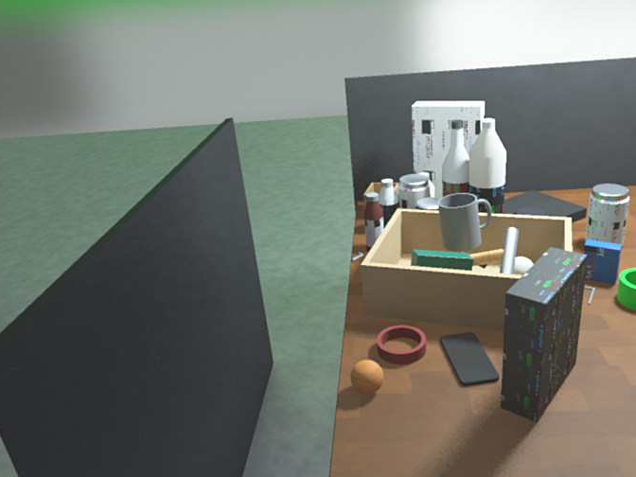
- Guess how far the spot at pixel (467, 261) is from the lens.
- about 3.8 feet
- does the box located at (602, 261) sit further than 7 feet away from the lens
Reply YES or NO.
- NO
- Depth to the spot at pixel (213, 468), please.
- about 4.6 feet
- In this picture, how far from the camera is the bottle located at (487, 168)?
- about 4.4 feet
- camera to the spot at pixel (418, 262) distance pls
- about 3.8 feet
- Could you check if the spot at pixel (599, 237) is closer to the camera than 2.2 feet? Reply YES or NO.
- NO
